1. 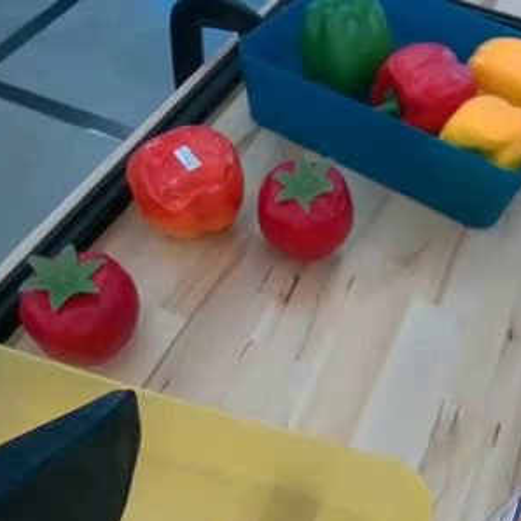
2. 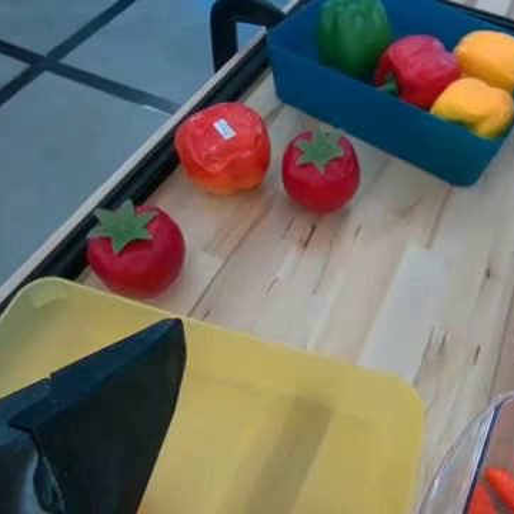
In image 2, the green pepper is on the right.
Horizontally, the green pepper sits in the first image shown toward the right.
